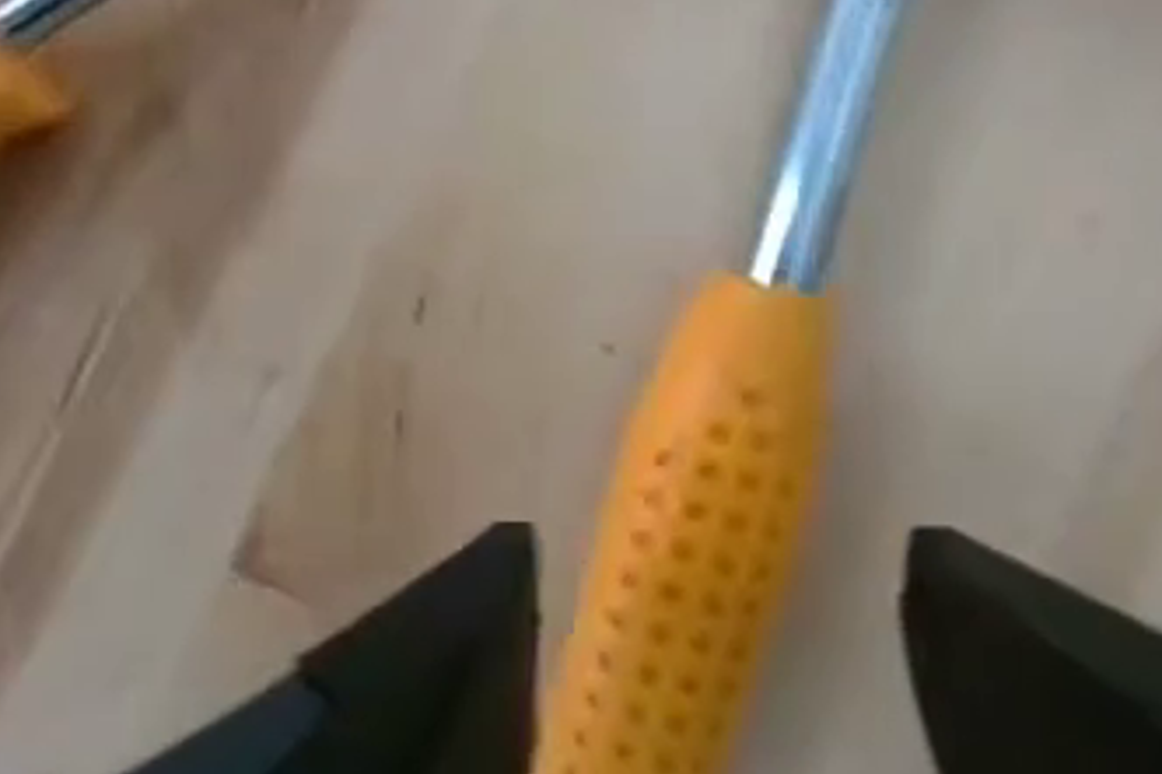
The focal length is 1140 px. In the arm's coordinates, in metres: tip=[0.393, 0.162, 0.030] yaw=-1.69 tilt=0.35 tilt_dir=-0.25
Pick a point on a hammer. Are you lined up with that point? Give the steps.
Hammer: pixel (715, 495)
Spot straight below the gripper: (733, 562)
Gap right in the image ≈ -0.002 m
Gap up in the image ≈ 0.007 m
Image right, in the arm's axes = (cos(yaw), sin(yaw)) = (cos(-1.69), sin(-1.69)) = (-0.119, -0.993)
Image up, in the arm's axes = (-sin(yaw), cos(yaw)) = (0.993, -0.119)
Move = gap right × image right + gap up × image up = -0.002 × (-0.119, -0.993) + 0.007 × (0.993, -0.119) = (0.007, 0.001) m
New position = tip + move = (0.393, 0.162) + (0.007, 0.001) = (0.400, 0.163) m
Distance to move = √(0.007² + 0.001²) = 0.007 m
Lined up (within 0.02 m)? 0.007 < 0.02, so yes
